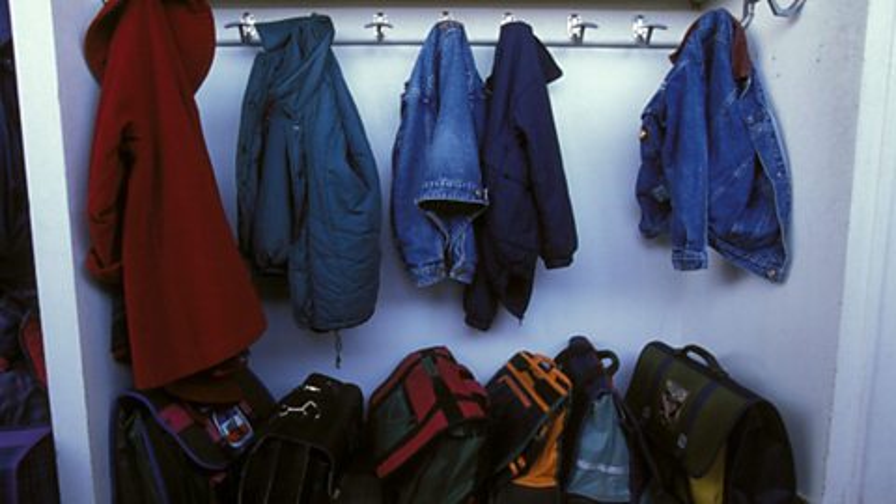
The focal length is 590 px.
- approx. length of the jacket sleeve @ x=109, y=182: 15.0 in
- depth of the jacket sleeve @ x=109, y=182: 44.1 in
